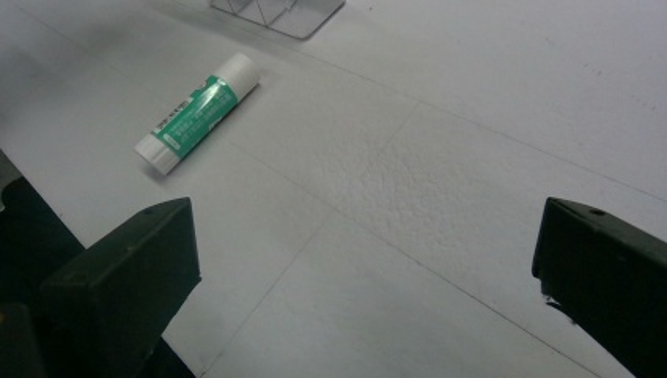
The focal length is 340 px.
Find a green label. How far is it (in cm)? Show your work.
Pixel: (197, 114)
Opposite edges: (167, 144), (226, 85)
Span in pixels = sqrt((226 - 167)^2 + (144 - 85)^2) = 83 px
Physical span ≈ 5.5 cm
Depth = focal length * physical span / span in pixels = 340 * 5.5 / 83 = 22.5 cm
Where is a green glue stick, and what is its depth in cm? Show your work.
Pixel: (180, 133)
Opposite edges: (148, 161), (252, 65)
Span in pixels = sqrt((252 - 148)^2 + (161 - 65)^2) = 142 px
Physical span ≈ 9.4 cm
Depth = focal length * physical span / span in pixels = 340 * 9.4 / 142 = 22.5 cm
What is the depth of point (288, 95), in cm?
24.6
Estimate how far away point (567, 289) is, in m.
0.074
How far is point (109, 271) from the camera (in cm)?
6.0
